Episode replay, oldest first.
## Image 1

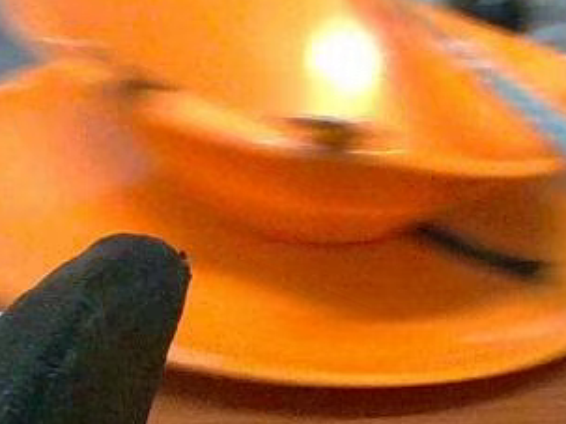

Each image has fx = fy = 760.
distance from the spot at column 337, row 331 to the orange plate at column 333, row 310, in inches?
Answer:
I get 0.4 inches.
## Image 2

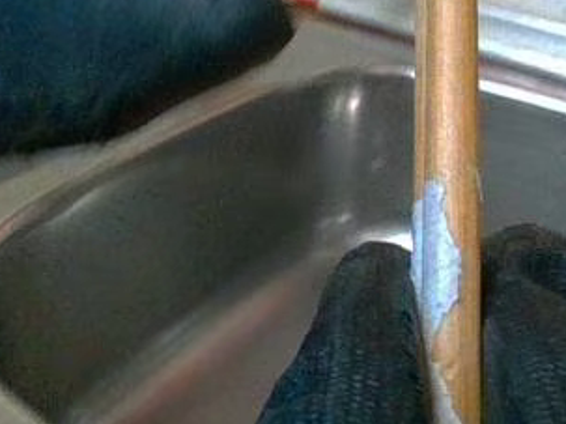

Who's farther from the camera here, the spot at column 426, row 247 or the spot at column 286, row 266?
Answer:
The spot at column 286, row 266 is deeper.
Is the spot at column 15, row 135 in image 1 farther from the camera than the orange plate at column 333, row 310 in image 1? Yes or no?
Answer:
yes
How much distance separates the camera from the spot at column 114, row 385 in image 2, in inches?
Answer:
It's 18.6 inches away.
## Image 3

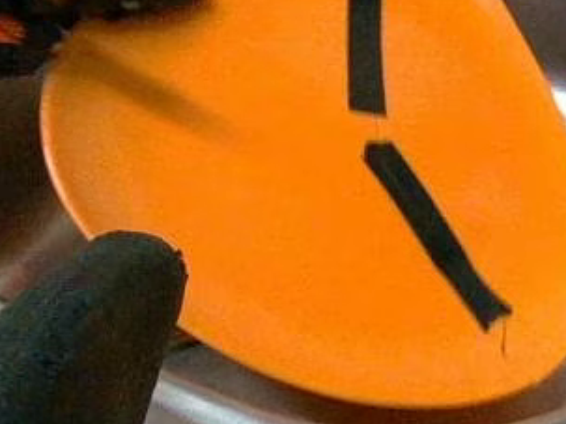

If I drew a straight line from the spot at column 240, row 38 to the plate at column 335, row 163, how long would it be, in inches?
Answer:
About 2.9 inches apart.
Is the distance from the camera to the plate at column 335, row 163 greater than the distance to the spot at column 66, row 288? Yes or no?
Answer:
yes
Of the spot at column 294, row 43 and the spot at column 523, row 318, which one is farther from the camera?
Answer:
The spot at column 294, row 43 sits farther back.
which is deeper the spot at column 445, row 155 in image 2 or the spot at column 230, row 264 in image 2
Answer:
I think the spot at column 230, row 264 in image 2.
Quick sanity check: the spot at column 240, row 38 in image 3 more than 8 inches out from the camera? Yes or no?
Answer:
yes
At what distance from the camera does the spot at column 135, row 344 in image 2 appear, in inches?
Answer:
I'd say 19.0 inches.
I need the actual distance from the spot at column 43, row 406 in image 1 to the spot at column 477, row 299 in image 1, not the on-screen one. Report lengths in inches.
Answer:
Just about 6.4 inches.
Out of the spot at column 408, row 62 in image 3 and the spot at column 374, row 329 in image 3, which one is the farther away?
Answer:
The more distant is the spot at column 408, row 62 in image 3.
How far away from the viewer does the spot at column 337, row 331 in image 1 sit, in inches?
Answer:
I'd estimate 7.6 inches.
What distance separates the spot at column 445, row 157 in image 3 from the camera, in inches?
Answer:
About 12.5 inches.
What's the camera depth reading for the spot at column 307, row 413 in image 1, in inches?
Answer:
It's roughly 7.1 inches from the lens.
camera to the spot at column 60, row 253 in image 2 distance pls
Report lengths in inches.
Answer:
Close to 16.5 inches.
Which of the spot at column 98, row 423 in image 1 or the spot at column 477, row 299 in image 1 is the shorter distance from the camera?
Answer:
The spot at column 98, row 423 in image 1, I think.
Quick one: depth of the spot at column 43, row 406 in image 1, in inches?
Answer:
Roughly 2.7 inches.
